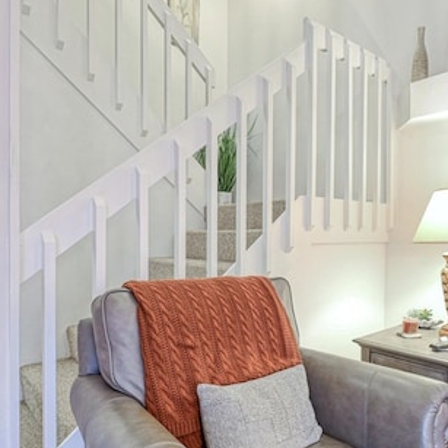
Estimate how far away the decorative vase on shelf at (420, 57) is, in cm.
229.7
